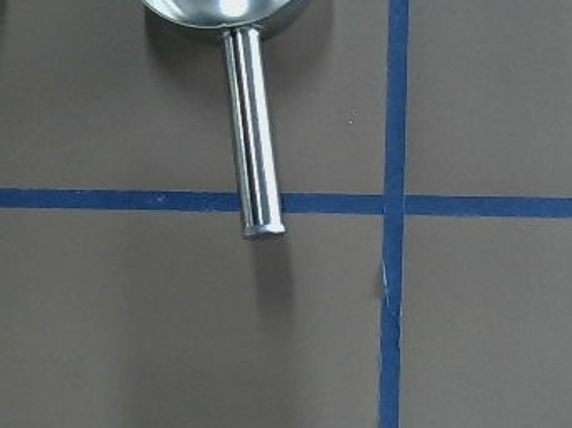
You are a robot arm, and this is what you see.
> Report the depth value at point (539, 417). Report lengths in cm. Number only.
36.8
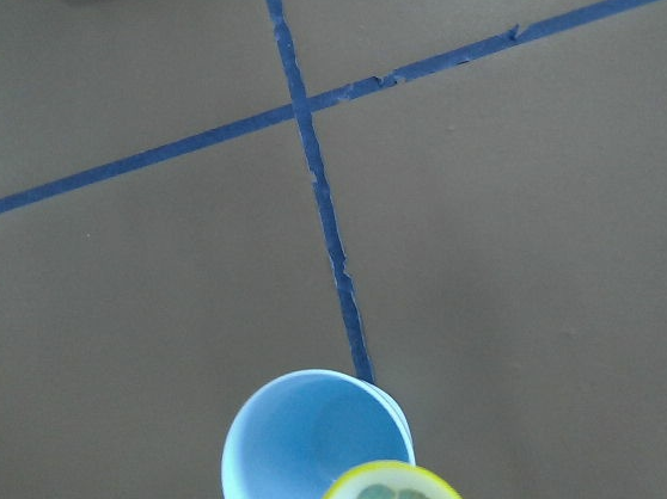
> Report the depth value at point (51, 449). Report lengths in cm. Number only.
33.3
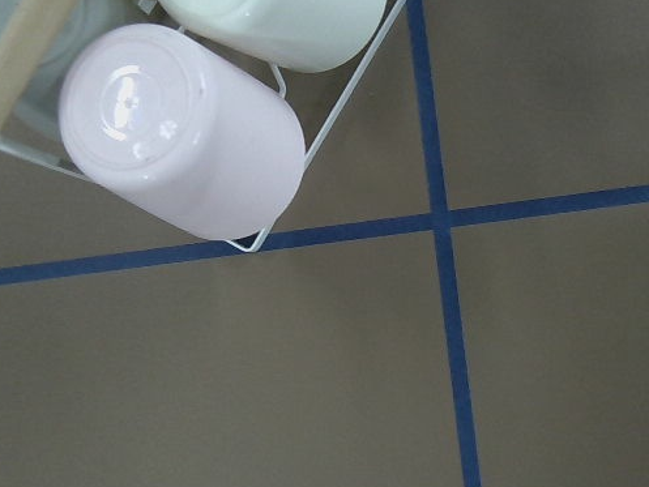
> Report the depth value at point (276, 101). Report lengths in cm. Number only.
26.1
